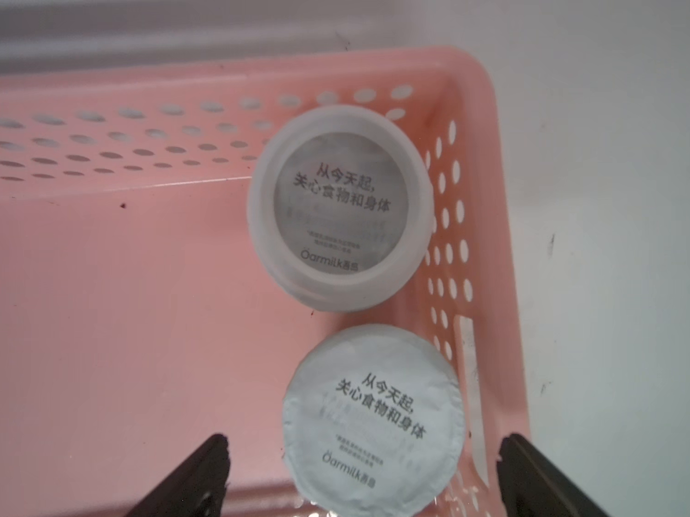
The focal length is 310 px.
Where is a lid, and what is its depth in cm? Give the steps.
Location: (373, 405)
Edge pixels: (283, 430), (464, 420)
Span in pixels = √((464 - 283)² + (430 - 420)²) = 181 px
Actual span ≈ 6.4 cm
Distance from the camera = focal length · actual span / span in pixels = 310 · 6.4 / 181 = 11.0 cm
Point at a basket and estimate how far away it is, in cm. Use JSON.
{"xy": [115, 338], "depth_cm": 17.6}
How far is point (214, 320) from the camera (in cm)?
18.0
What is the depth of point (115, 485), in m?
0.176
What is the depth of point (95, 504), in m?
0.175
